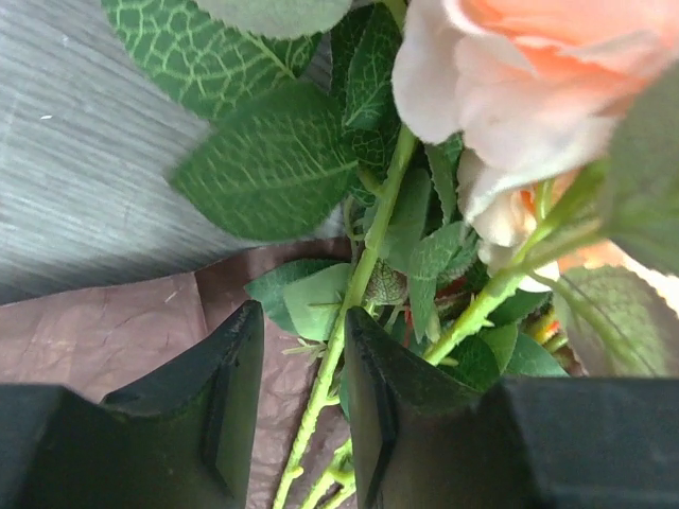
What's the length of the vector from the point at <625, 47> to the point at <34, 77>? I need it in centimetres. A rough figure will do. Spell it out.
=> Twelve centimetres.
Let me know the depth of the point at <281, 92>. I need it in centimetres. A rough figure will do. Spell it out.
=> Nine centimetres.
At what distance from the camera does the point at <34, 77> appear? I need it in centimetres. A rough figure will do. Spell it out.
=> Ten centimetres.
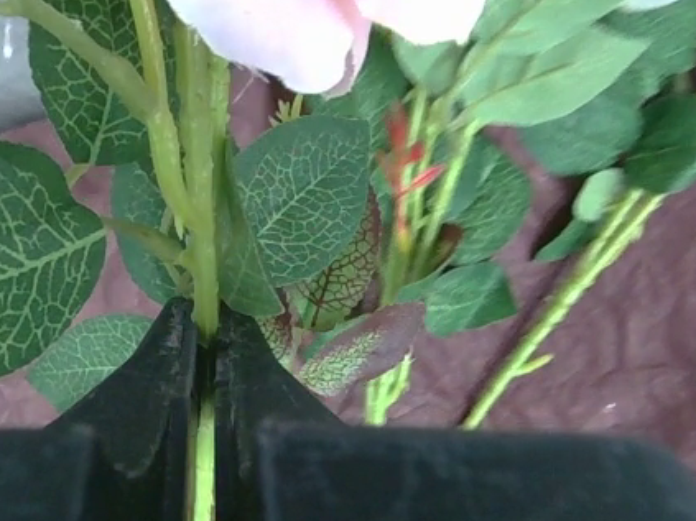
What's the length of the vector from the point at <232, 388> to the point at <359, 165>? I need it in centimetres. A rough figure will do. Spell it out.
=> Six centimetres.
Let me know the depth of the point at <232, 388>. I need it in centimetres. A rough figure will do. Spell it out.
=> Nine centimetres.
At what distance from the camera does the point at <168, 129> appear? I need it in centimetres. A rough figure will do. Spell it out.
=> Ten centimetres.
